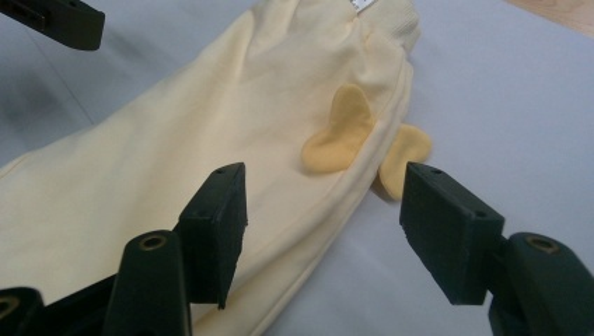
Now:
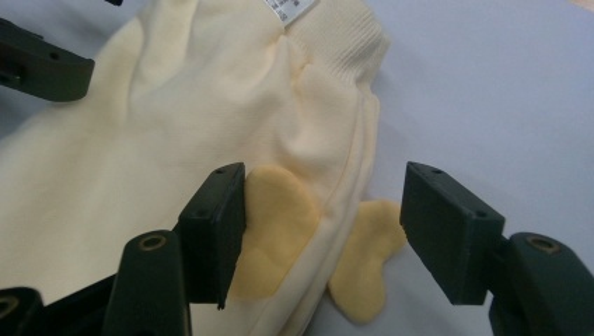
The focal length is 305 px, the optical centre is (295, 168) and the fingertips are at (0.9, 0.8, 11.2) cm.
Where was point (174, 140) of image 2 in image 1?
[285, 79]
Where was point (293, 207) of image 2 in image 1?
[364, 111]
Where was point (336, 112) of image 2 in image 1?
[391, 62]
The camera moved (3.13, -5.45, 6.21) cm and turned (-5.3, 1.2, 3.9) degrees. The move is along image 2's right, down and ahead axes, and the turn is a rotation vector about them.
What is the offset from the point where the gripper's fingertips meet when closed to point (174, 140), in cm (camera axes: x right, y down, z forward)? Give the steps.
Same point in image 1: (285, 79)
Lens distortion: small
Corrected for the turn = (285, 79) rotated by (5.3, -1.2, -3.9) degrees = (271, 48)
Parallax in x = 271 - 174 = 97 px
Pixels from centre = 271 - 295 = -24 px
Depth = (focal length * move right - pixels from centre * move ahead) / parallax = (305 * 3.13 - (-24) * 6.21) / 97 = (954.65 - (-149.04)) / 97 = 1103.69 / 97 = 11.4 cm
Right of the camera = (x - centre x) * depth / focal length = (174 - 295) * 11.4 / 305 = -4.5 cm
Down from the camera = (y - centre y) * depth / focal length = (140 - 168) * 11.4 / 305 = -1.0 cm
From the fingertips = (right, down, depth) - fingertips = (-4.5, -1.0, 11.4) - (0.9, 0.8, 11.2) = (-5.4, -1.8, 0.2) cm
Is that point where the fingertips would close? no
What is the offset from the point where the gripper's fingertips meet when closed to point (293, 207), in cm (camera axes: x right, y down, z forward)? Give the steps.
Same point in image 1: (364, 111)
Lens distortion: small
Corrected for the turn = (364, 111) rotated by (5.3, -1.2, -3.9) degrees = (354, 77)
Parallax in y = 77 - 207 = -130 px
Pixels from centre = 77 - 168 = -91 px
Depth = (focal length * move down - pixels from centre * move ahead) / parallax = (305 * (-5.45) - (-91) * 6.21) / (-130) = (-1662.25 - (-565.11)) / (-130) = -1097.14 / (-130) = 8.4 cm
Right of the camera = (x - centre x) * depth / focal length = (293 - 295) * 8.4 / 305 = -0.1 cm
Down from the camera = (y - centre y) * depth / focal length = (207 - 168) * 8.4 / 305 = 1.1 cm
From the fingertips = (right, down, depth) - fingertips = (-0.1, 1.1, 8.4) - (0.9, 0.8, 11.2) = (-1.0, 0.3, -2.8) cm
Is that point where the fingertips would close? maybe
